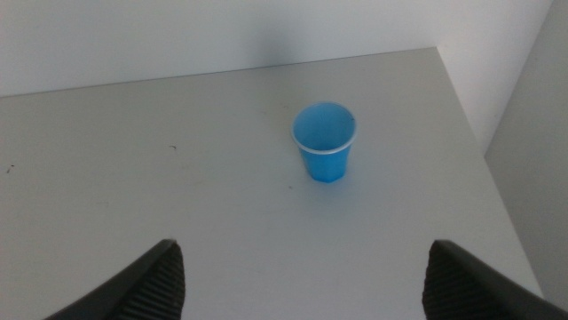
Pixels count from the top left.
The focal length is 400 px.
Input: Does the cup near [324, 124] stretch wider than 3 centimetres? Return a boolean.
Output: True
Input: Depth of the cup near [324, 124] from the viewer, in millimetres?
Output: 451
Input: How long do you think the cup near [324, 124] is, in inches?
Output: 3.5
